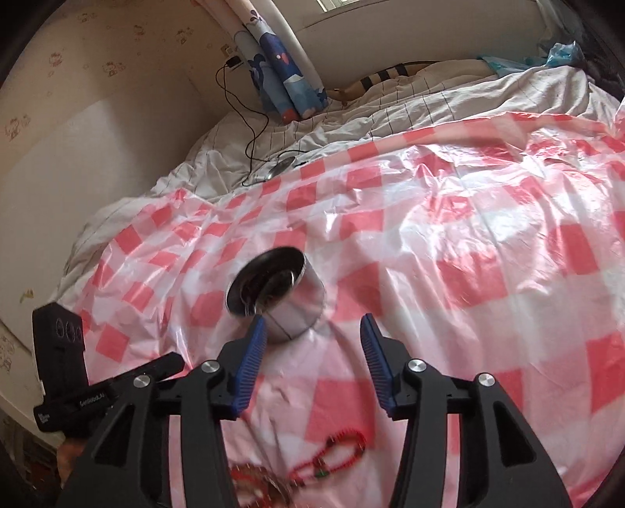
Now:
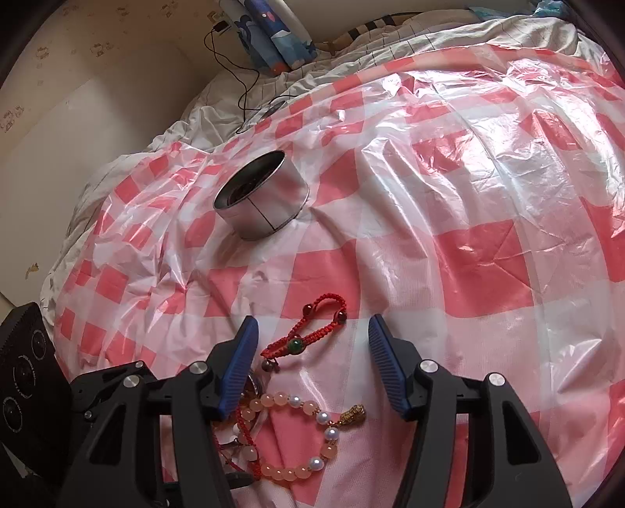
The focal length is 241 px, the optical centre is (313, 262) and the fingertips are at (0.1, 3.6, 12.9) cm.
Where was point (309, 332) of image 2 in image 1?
[332, 459]
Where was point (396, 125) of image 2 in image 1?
[420, 227]
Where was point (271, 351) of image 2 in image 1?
[297, 472]
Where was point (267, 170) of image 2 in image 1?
[280, 259]
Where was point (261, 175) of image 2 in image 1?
[273, 266]
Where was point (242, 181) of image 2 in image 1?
[255, 271]
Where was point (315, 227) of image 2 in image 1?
[335, 349]
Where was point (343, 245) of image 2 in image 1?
[364, 380]
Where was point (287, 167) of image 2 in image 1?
[305, 271]
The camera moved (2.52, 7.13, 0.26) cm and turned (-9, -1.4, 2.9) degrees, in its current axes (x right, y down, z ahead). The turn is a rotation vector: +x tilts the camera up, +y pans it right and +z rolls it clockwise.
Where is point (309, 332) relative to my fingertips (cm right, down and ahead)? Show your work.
Same point in image 1: (332, 459)
Lens distortion: too large to triangulate
Depth by eye: about 14.1 cm
Right of the camera = (x - centre x) * depth / focal length = (309 - 313) * 14.1 / 241 = -0.2 cm
Down from the camera = (y - centre y) * depth / focal length = (332 - 262) * 14.1 / 241 = 4.1 cm
Offset = (right, down, depth) - fingertips = (-0.2, 4.1, 14.1) - (0.1, 3.6, 12.9) = (-0.3, 0.5, 1.2) cm
Between the fingers? maybe
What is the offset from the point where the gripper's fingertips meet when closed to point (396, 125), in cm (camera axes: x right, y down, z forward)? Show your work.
Same point in image 1: (420, 227)
Lens distortion: too large to triangulate
Depth by eye: about 22.7 cm
Right of the camera: about 9.3 cm
Down from the camera: about -15.4 cm
Offset = (right, down, depth) - fingertips = (9.3, -15.4, 22.7) - (0.1, 3.6, 12.9) = (9.2, -19.0, 9.8) cm
Between the fingers? no
